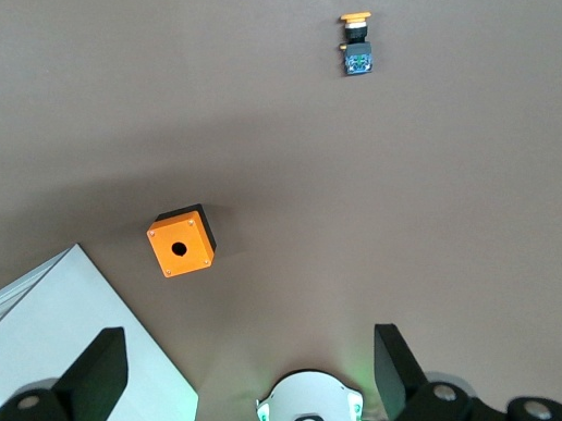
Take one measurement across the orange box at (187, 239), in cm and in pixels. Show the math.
Physical span ≈ 8.5 cm
Endpoints: (153, 251), (210, 232)
Span in pixels = √((210 − 153)² + (251 − 232)²) = 60 px
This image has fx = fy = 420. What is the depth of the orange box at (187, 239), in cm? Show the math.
Distance from the camera = focal length × physical span ÷ span in pixels = 420 × 8.5 ÷ 60 = 59.5 cm
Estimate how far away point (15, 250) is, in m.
0.665
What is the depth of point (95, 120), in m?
0.604
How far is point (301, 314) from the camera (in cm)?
70.3
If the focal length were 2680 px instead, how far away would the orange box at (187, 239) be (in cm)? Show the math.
Distance from the camera = focal length × physical span ÷ span in pixels = 2680 × 8.5 ÷ 60 = 379.7 cm
